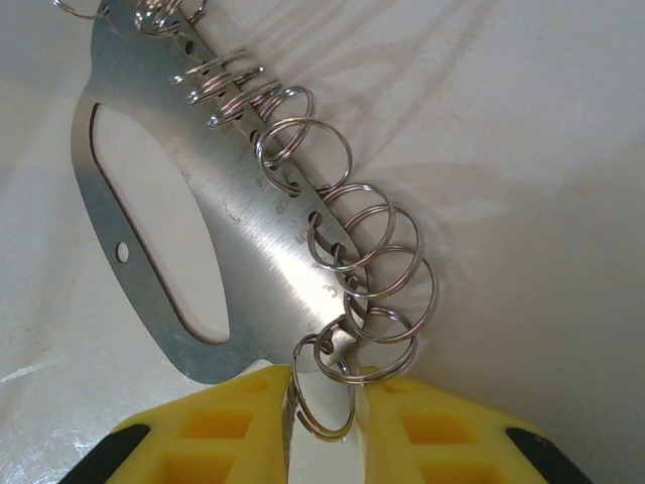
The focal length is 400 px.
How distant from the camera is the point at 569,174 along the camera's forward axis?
0.079m

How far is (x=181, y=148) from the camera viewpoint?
0.131 m

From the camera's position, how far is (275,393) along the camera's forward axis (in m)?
0.075

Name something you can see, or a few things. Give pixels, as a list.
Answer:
- keyring (311, 234)

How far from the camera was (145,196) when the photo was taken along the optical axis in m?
0.140

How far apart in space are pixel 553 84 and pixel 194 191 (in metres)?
0.102

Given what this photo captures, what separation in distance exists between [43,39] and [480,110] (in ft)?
0.608

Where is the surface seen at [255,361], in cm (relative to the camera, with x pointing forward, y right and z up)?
(11.7, -1.9, -3.5)

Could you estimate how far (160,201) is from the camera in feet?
0.448

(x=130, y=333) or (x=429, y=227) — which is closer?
(x=429, y=227)

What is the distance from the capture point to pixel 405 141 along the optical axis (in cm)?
9.5

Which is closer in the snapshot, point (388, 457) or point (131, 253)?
point (388, 457)

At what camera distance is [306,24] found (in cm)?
10.7

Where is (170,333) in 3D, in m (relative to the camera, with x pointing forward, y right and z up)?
(0.135, -0.051, -0.031)

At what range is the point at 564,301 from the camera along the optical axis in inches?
3.13

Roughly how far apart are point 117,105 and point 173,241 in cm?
5.9

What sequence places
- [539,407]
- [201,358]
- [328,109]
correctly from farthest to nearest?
[201,358], [328,109], [539,407]

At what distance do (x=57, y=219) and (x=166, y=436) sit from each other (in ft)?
0.470
